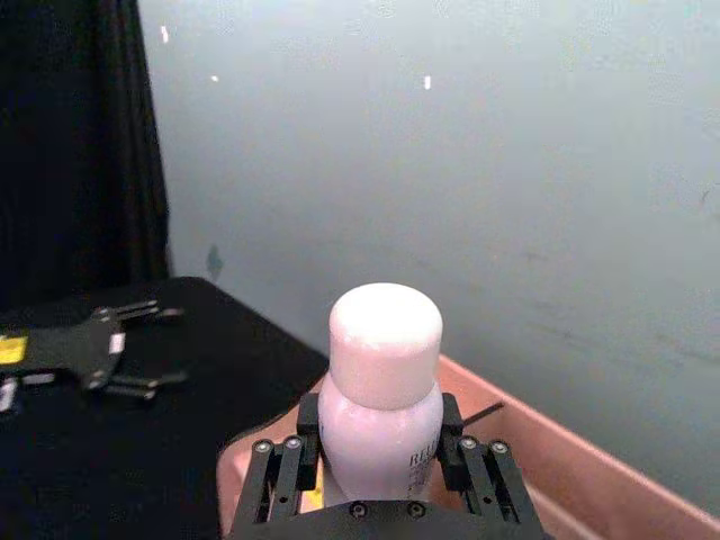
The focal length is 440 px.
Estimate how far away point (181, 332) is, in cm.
68.4
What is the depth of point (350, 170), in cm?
52.6
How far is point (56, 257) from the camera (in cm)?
86.8
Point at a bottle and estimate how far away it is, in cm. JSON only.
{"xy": [380, 398], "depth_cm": 12.5}
